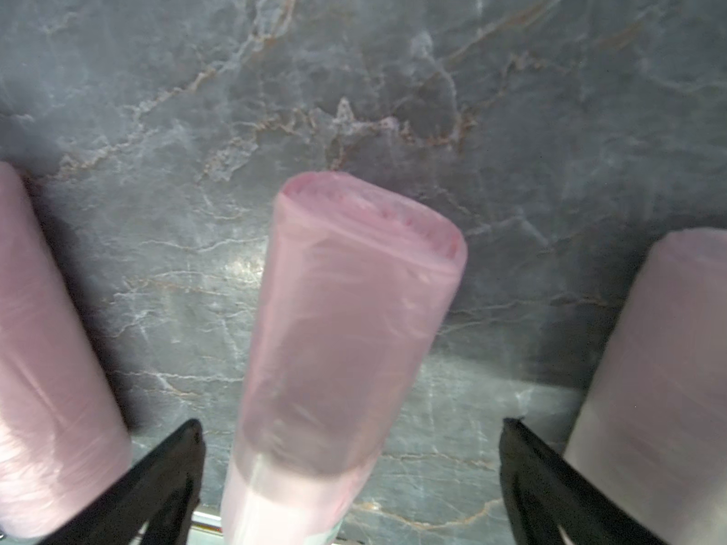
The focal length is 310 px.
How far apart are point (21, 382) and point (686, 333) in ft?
0.64

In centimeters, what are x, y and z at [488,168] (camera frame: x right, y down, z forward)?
(3.5, -2.8, 8.9)

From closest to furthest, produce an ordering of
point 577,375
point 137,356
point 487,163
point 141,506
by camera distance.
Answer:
1. point 141,506
2. point 487,163
3. point 577,375
4. point 137,356

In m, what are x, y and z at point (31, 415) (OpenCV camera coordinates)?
(-0.119, 0.048, 0.105)

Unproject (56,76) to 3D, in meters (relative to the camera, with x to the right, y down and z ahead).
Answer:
(-0.100, -0.059, 0.093)

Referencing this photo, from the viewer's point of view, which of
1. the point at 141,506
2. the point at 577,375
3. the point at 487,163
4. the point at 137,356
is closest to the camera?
the point at 141,506

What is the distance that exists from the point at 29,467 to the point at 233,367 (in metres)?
0.08

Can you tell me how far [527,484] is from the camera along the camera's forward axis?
85 mm

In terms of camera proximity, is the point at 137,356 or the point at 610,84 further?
the point at 137,356

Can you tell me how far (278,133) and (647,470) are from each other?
131 millimetres

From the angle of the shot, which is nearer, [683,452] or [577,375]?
[683,452]

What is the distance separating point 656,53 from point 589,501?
96mm

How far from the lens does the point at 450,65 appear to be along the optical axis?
0.265 ft

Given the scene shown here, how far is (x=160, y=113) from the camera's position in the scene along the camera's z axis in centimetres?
9.3

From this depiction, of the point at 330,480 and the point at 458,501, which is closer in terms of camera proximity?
the point at 330,480

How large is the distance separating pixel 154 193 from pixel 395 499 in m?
0.16

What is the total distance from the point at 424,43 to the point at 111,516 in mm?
123

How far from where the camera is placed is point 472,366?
0.12m

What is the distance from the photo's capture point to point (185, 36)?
0.08 metres

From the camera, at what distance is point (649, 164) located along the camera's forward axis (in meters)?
0.09

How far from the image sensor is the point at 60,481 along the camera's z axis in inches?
4.54

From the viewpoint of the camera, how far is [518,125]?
84 mm

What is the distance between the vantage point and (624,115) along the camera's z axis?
8.1 centimetres
